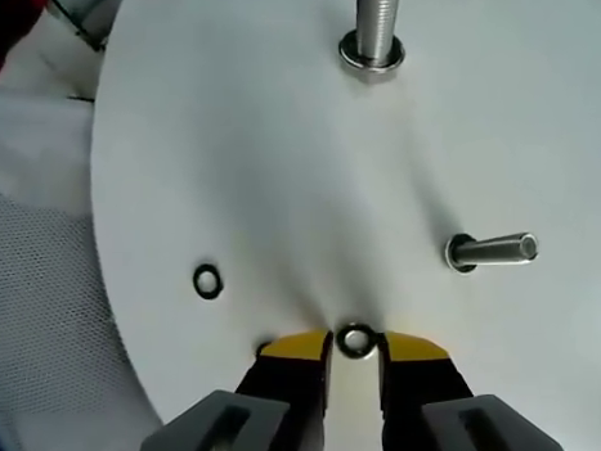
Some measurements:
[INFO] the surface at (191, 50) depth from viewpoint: 6.7 inches
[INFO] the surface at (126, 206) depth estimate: 6.2 inches
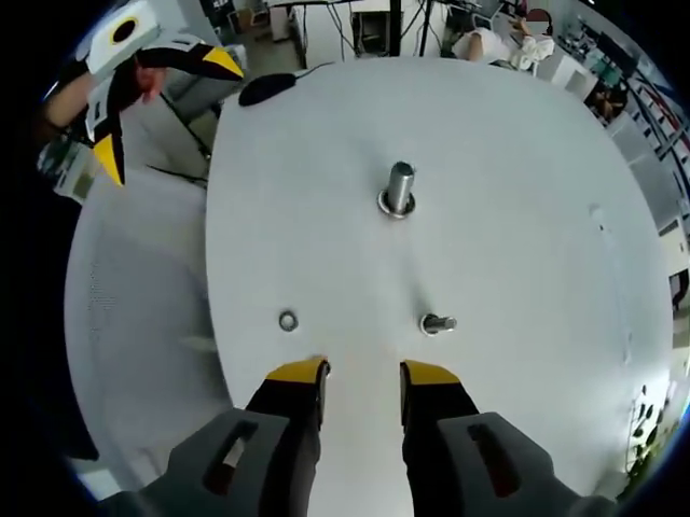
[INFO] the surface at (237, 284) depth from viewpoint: 8.5 inches
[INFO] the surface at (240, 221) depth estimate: 9.3 inches
